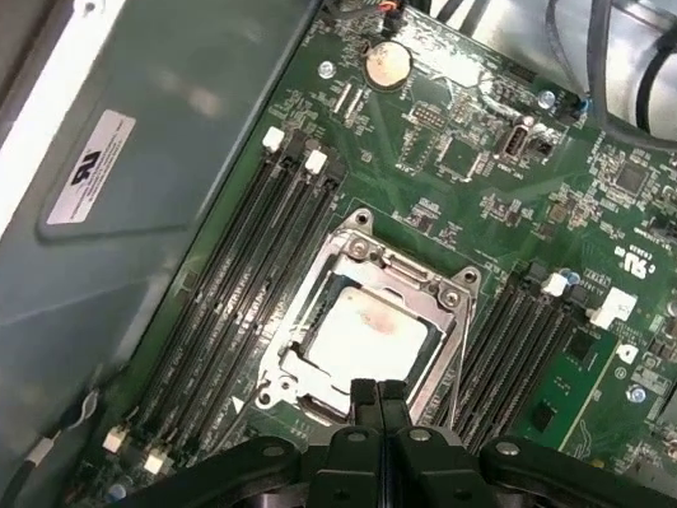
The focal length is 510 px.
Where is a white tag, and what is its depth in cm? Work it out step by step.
Pixel: (97, 161)
Opposite edges: (64, 223), (119, 114)
Span in the image = sqrt((119 - 64)**2 + (223 - 114)**2) = 122 px
Physical span ~ 3.0 cm
Distance = focal length * physical span / span in the image = 510 * 3.0 / 122 = 12.5 cm
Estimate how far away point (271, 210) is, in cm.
22.7
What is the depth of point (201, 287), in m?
0.23
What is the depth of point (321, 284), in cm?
22.7
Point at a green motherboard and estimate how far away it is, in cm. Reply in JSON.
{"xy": [481, 169], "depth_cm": 22.9}
